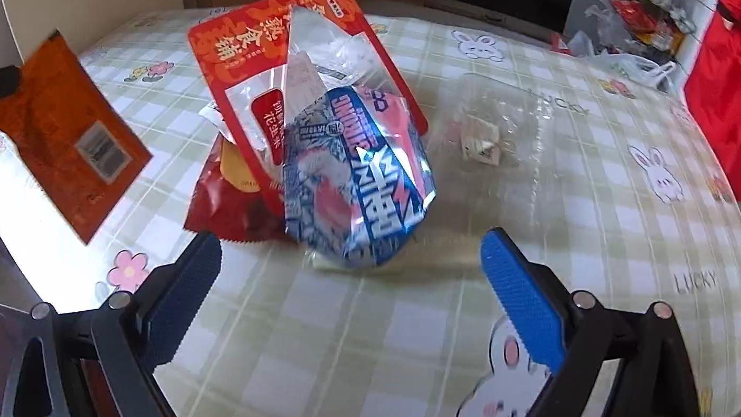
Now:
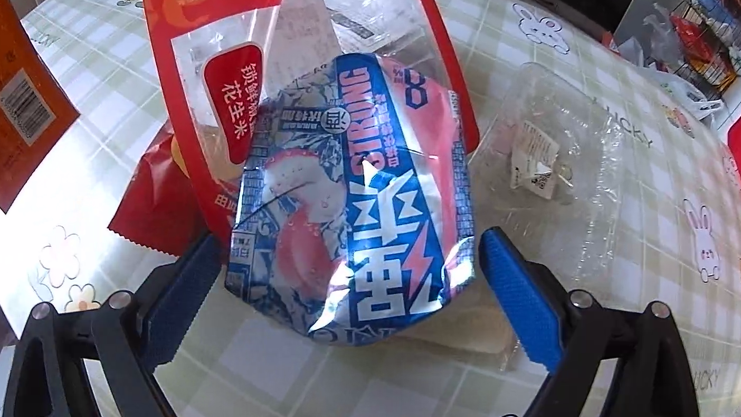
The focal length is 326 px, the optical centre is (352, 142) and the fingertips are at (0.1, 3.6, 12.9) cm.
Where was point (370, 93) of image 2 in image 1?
[353, 108]
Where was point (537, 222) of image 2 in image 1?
[490, 181]
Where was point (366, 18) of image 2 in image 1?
[339, 65]
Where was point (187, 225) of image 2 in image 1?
[242, 220]
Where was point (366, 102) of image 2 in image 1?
[351, 114]
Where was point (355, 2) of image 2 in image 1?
[330, 55]
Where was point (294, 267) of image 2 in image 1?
[327, 214]
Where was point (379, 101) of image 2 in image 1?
[359, 112]
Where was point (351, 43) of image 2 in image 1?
[331, 83]
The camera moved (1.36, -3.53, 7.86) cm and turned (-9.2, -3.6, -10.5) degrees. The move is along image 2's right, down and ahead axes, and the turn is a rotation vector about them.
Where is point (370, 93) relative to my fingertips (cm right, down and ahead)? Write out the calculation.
Same point in image 1: (353, 108)
Lens distortion: small
With the camera's turn undone = (353, 108) rotated by (9.2, 3.6, 10.5) degrees = (385, 57)
Shift in y = 57 - 93 = -36 px
Pixels from centre = 57 - 142 = -85 px
Depth = (focal length * move down - pixels from centre * move ahead) / shift = (326 * (-3.53) - (-85) * 7.86) / (-36) = (-1150.78 - (-668.1)) / (-36) = -482.68 / (-36) = 13.4 cm
Right of the camera = (x - centre x) * depth / focal length = (370 - 352) * 13.4 / 326 = 0.7 cm
Down from the camera = (y - centre y) * depth / focal length = (93 - 142) * 13.4 / 326 = -2.0 cm
Offset = (right, down, depth) - fingertips = (0.7, -2.0, 13.4) - (0.1, 3.6, 12.9) = (0.6, -5.6, 0.5) cm
If I closed now, would that point be between the fingertips? no
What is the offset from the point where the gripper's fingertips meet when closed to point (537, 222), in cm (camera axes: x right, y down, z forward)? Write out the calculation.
Same point in image 1: (490, 181)
Lens distortion: too large to triangulate
Estimated depth ≈ 17.6 cm
Right of the camera ≈ 11.6 cm
Down from the camera ≈ 5.0 cm
Offset = (right, down, depth) - fingertips = (11.6, 5.0, 17.6) - (0.1, 3.6, 12.9) = (11.5, 1.4, 4.7) cm
If I closed now, would that point be between the fingertips? no
